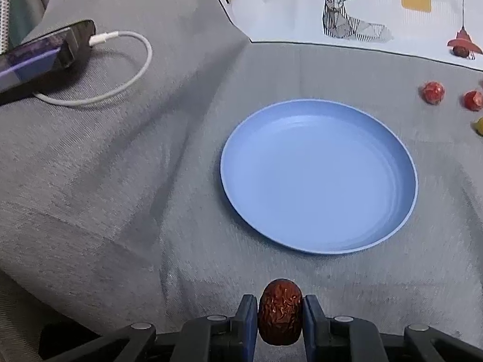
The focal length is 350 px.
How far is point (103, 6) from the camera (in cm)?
25.8
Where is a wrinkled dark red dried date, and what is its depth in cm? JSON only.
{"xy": [280, 311], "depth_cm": 13.1}
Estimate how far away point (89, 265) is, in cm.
17.8
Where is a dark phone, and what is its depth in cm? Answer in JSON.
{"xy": [19, 61], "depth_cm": 19.3}
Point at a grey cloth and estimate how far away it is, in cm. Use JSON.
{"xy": [59, 197], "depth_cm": 16.5}
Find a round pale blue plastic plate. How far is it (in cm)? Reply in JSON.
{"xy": [318, 177], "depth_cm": 35.8}
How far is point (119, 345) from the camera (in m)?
0.082
